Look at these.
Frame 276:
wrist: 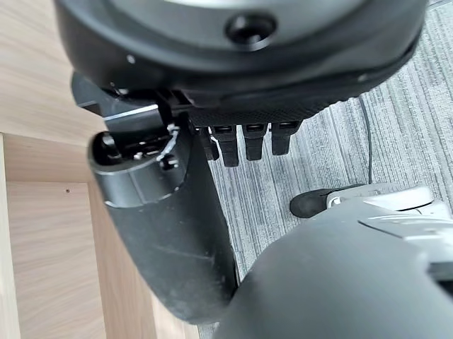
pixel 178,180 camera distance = 6.4 centimetres
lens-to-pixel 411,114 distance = 49.0 centimetres
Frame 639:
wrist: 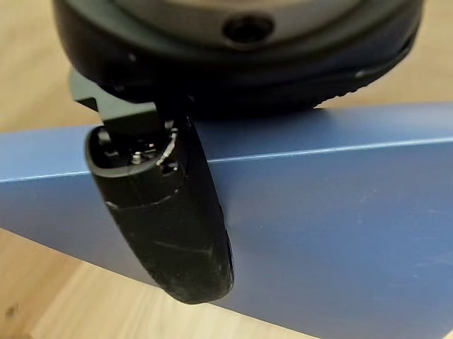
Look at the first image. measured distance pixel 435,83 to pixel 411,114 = 8.3 centimetres
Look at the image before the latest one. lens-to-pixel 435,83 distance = 47.5 centimetres
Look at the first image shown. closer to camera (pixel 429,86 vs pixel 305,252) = pixel 305,252
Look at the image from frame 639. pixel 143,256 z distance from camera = 7.3 centimetres
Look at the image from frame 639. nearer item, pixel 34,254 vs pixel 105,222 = pixel 105,222
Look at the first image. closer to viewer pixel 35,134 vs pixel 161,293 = pixel 161,293
